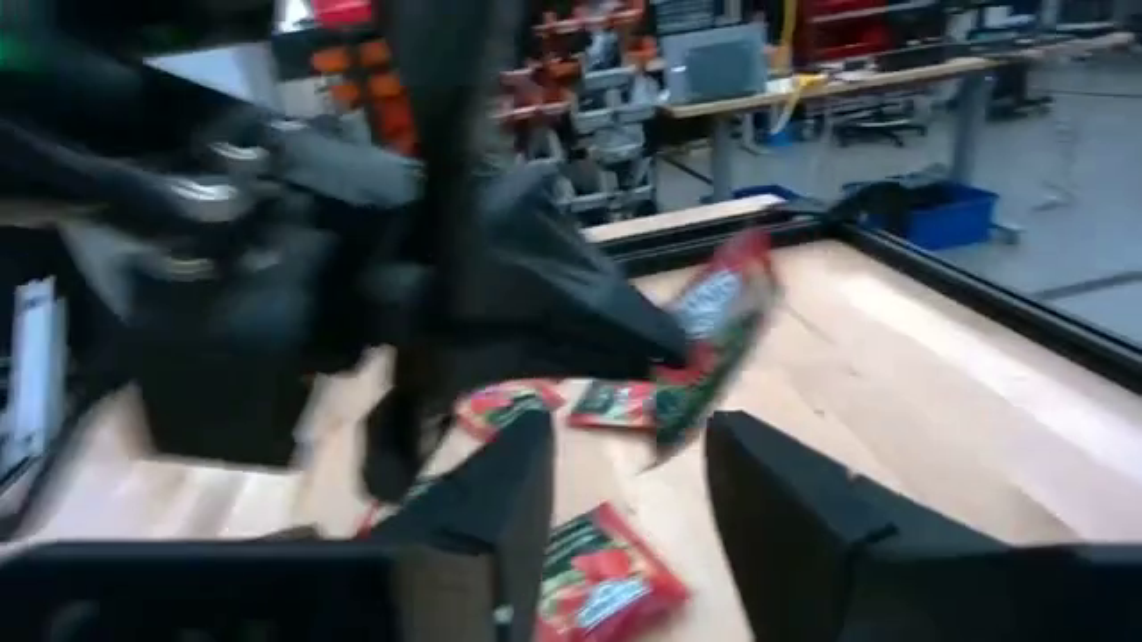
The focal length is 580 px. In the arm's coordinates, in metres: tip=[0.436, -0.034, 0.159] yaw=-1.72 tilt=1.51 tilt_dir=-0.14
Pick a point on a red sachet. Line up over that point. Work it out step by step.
Red sachet: pixel (612, 591)
Going straight down, the gripper lands: below the image
Gap right in the image ≈ -0.018 m
Gap up in the image ≈ 0.094 m
Image right, in the arm's axes = (cos(yaw), sin(yaw)) = (cos(-1.72), sin(-1.72)) = (-0.149, -0.989)
Image up, in the arm's axes = (-sin(yaw), cos(yaw)) = (0.989, -0.149)
Move = gap right × image right + gap up × image up = -0.018 × (-0.149, -0.989) + 0.094 × (0.989, -0.149) = (0.096, 0.004) m
Target = tip + move = (0.436, -0.034) + (0.096, 0.004) = (0.532, -0.030) m
Distance to move = √(0.096² + 0.004²) = 0.096 m
Lined up before the move (within 0.02 m)? 0.096 ≥ 0.02, so no
